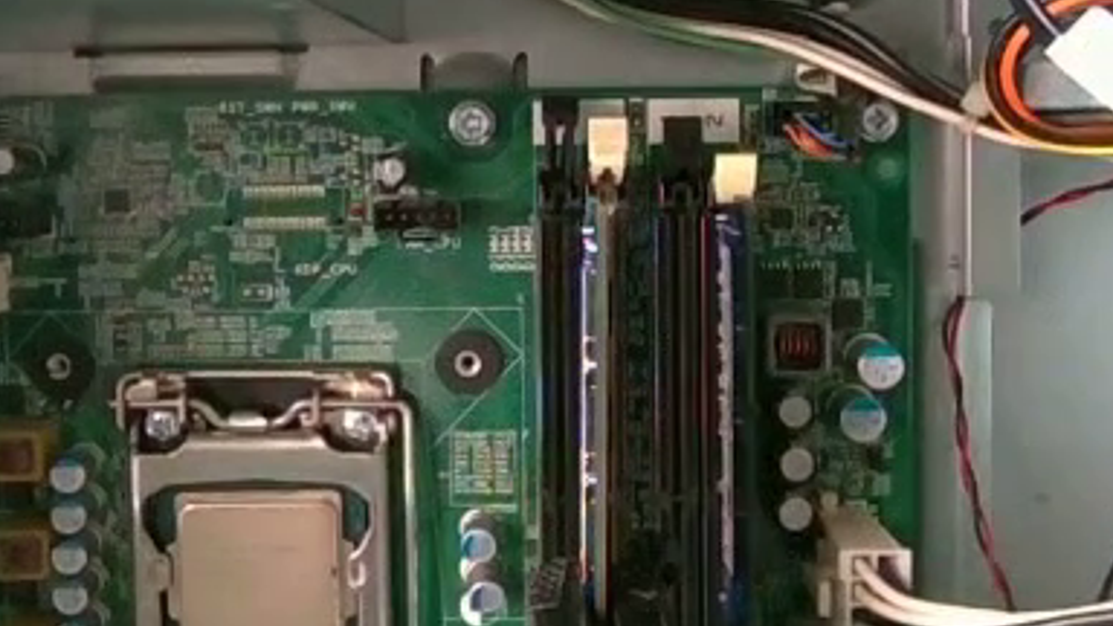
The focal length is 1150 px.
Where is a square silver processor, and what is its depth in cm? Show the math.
Location: (256, 581)
Opposite edges: (172, 581), (343, 581)
Size in pixels = 343 − 172 = 171 px
Real size ≈ 3.1 cm
Depth = focal length × real size / size in pixels = 1150 × 3.1 / 171 = 20.8 cm
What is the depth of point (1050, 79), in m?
0.179
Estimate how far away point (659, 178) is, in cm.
19.5
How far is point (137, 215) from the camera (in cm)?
20.9
